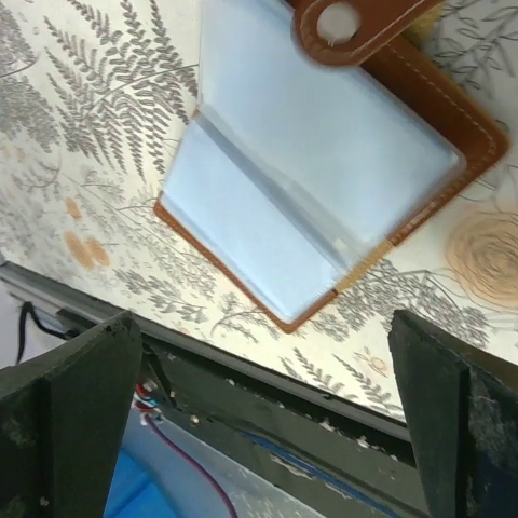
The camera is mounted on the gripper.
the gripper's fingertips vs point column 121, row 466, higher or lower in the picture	higher
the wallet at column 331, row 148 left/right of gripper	right
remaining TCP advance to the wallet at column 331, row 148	6 cm
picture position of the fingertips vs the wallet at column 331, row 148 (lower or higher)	lower
